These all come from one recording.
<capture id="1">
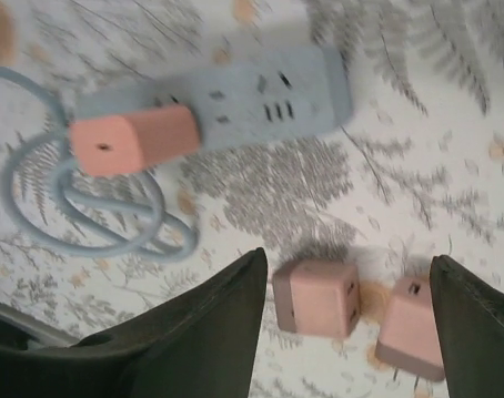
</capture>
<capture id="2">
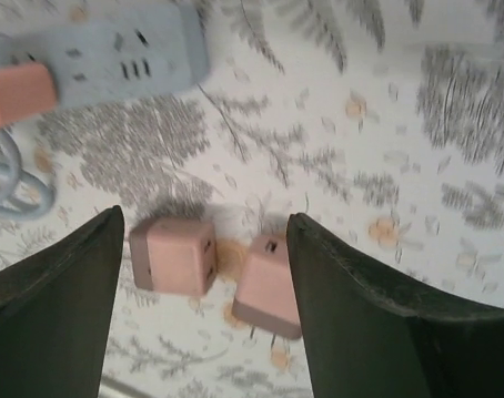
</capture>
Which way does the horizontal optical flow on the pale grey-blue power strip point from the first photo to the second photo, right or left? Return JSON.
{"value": "left"}
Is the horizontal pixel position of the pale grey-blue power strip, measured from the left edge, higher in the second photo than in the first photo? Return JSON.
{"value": "no"}
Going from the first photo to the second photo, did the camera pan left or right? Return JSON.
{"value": "right"}
